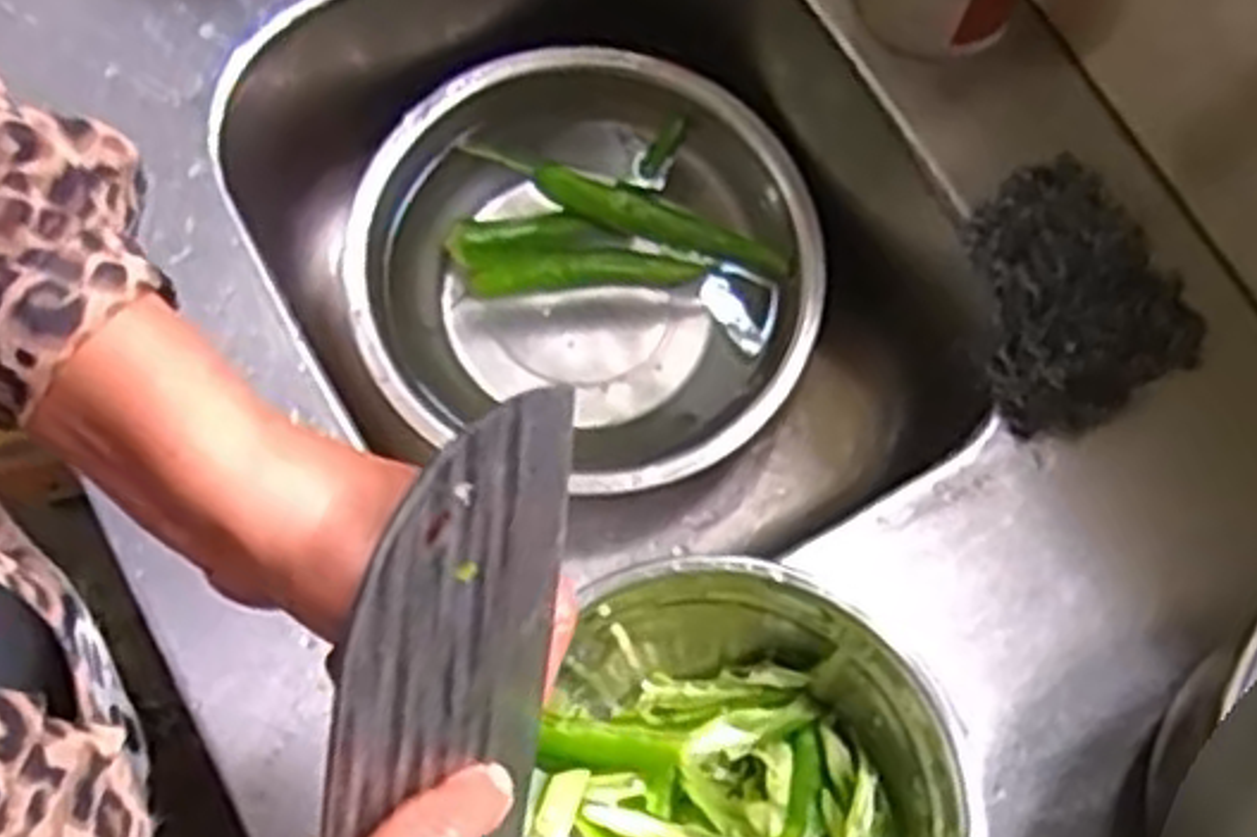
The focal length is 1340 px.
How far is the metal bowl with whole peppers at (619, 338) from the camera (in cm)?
78.3
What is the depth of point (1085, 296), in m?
0.59
